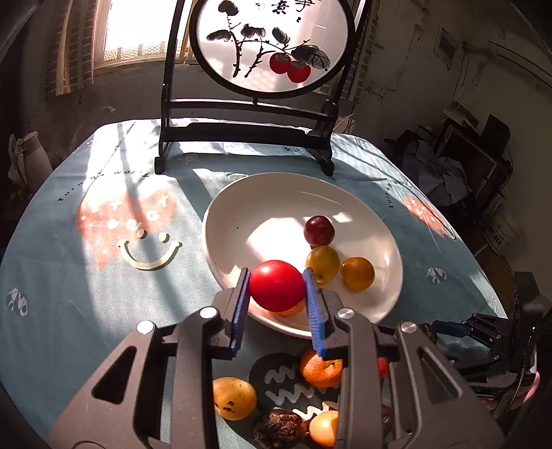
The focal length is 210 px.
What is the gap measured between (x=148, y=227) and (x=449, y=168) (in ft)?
4.797

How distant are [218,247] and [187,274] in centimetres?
4.6

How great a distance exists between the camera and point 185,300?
18.6 centimetres

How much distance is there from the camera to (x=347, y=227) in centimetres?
31.8

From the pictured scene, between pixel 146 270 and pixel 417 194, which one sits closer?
pixel 146 270

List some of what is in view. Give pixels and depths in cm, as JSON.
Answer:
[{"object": "dark stand", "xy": [248, 131], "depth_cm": 40.7}, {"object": "white plate", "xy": [227, 220], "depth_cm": 26.2}, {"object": "dark red fruit", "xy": [319, 230], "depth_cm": 25.1}]

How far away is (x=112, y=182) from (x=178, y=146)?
0.570ft

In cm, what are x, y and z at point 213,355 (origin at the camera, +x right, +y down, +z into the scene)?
(-2.3, 5.1, 6.5)

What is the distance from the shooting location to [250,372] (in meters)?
0.152

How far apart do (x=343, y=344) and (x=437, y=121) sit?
1766 millimetres

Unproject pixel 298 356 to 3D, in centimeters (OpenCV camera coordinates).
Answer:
(2.1, 13.0, 16.9)

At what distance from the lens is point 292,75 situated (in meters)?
0.335

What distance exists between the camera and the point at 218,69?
0.316 metres

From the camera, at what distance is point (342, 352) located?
63 millimetres

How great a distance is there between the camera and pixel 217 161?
0.376 m

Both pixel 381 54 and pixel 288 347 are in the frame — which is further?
pixel 381 54

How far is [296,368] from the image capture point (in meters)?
0.160

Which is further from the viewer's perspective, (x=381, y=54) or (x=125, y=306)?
(x=381, y=54)
